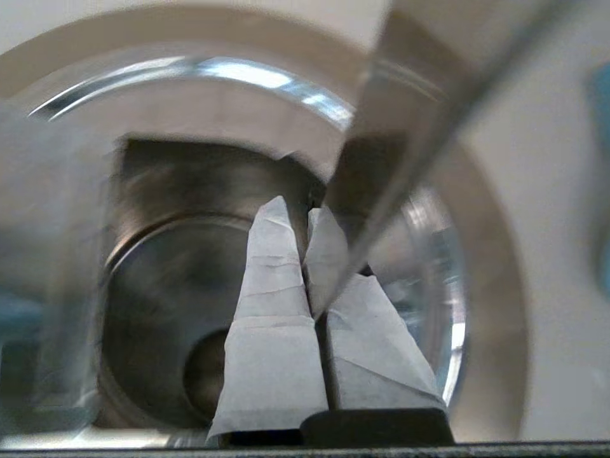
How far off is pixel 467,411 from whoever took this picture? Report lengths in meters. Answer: 0.20
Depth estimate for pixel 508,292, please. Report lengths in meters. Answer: 0.22
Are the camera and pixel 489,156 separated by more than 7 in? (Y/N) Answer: Y.
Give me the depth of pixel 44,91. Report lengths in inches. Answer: 7
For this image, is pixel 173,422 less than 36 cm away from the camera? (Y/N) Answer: Y.
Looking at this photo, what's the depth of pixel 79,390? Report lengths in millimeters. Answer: 155
